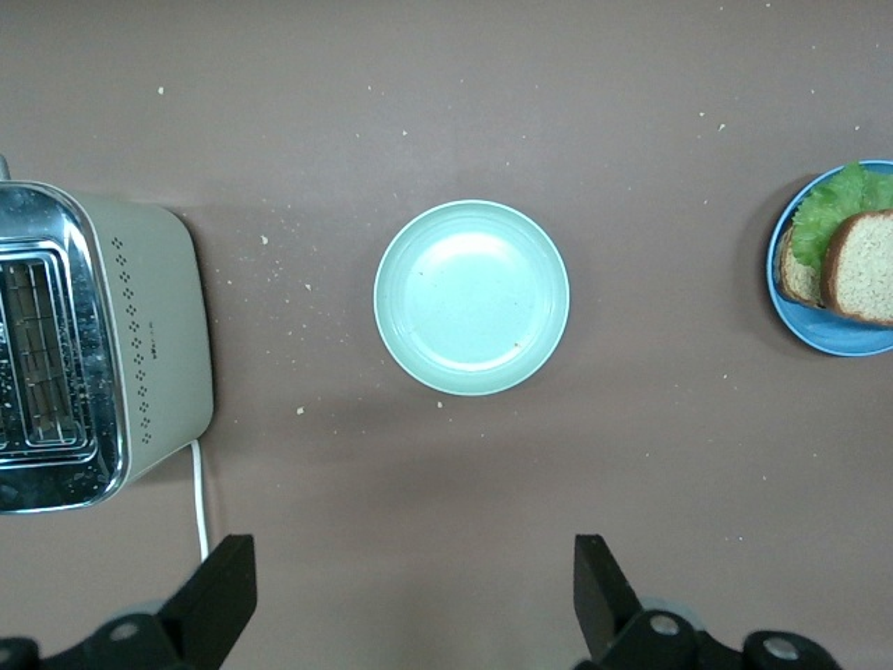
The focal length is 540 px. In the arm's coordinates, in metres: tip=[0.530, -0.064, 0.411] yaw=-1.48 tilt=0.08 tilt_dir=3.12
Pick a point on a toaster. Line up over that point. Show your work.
Toaster: pixel (106, 390)
Going straight down, the gripper lands at: (444, 334)
Error right in the image: about -0.249 m
Error up in the image: about -0.008 m
Image right, in the arm's axes = (cos(yaw), sin(yaw)) = (cos(-1.48), sin(-1.48)) = (0.091, -0.996)
Image up, in the arm's axes = (-sin(yaw), cos(yaw)) = (0.996, 0.091)
Move = error right * image right + error up * image up = -0.249 * (0.091, -0.996) + (-0.008) * (0.996, 0.091) = (-0.031, 0.247) m
Goal = tip + move = (0.530, -0.064) + (-0.031, 0.247) = (0.499, 0.183) m
Distance to move = sqrt((-0.031)^2 + 0.247^2) = 0.249 m
Lined up before moving (within 0.02 m)? 0.249 >= 0.02, so no
